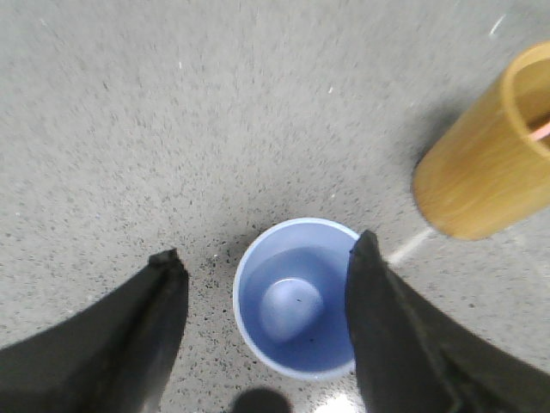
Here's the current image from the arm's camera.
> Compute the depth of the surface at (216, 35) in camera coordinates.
Around 391 millimetres
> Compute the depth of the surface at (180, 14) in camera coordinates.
Around 397 millimetres
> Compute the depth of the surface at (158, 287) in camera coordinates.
Around 95 millimetres
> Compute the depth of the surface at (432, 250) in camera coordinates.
Around 328 millimetres
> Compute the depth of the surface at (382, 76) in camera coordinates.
Around 385 millimetres
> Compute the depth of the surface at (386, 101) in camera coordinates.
Around 375 millimetres
